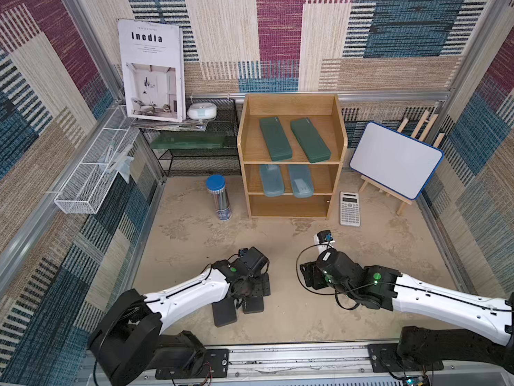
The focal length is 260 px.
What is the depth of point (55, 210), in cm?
63.8
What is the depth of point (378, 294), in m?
0.526
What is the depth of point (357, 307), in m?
0.626
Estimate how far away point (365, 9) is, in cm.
76.1
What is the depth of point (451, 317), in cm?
46.7
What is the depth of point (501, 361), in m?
0.445
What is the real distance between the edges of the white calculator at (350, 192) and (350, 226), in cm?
15.6
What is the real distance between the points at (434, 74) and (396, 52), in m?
0.181
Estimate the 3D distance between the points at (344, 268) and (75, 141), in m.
0.811
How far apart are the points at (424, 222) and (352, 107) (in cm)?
54.8
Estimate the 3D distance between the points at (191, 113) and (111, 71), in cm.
28.9
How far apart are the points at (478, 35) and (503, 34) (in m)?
0.068
